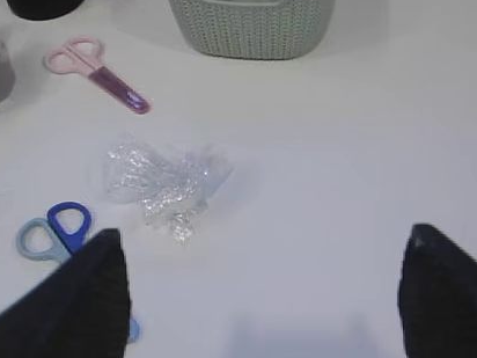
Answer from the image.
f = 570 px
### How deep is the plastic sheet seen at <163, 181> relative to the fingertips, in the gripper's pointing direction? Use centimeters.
28.9 cm.

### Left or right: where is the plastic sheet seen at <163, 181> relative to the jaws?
Left.

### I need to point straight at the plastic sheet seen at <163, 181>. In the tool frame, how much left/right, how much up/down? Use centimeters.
Left by 7.2 cm and down by 15.3 cm.

